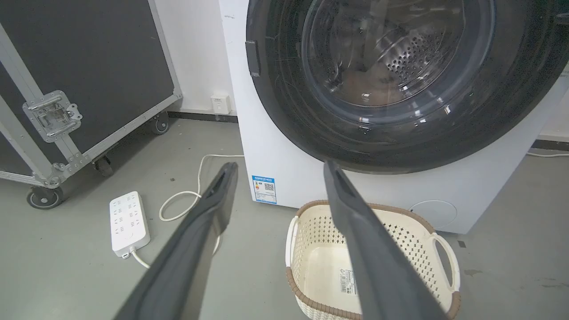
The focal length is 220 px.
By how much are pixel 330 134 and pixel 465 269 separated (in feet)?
1.639

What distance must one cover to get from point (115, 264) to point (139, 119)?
24.67 inches

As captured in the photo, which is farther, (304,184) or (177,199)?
(177,199)

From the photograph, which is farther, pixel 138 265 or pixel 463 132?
pixel 138 265

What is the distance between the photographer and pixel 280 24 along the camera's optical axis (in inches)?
14.71

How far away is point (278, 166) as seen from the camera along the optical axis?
588 millimetres

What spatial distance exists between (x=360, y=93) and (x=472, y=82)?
19.3cm

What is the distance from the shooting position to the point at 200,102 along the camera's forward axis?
1228mm

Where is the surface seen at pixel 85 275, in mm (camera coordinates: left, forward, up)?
(545, 564, -331)

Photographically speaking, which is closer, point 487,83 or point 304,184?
point 487,83

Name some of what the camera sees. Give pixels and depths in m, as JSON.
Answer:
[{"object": "washing machine", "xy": [266, 151], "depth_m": 0.569}, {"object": "black wheeled flight case", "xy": [89, 66], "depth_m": 0.720}]

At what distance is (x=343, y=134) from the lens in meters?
0.456

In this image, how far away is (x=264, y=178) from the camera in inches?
24.77

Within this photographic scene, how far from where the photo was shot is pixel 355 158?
46.7 centimetres

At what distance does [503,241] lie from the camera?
57.7cm

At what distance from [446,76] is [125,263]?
90.2 centimetres

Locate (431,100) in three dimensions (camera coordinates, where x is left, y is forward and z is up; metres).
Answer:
(-0.295, 0.422, 0.109)

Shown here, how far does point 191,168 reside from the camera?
922 millimetres
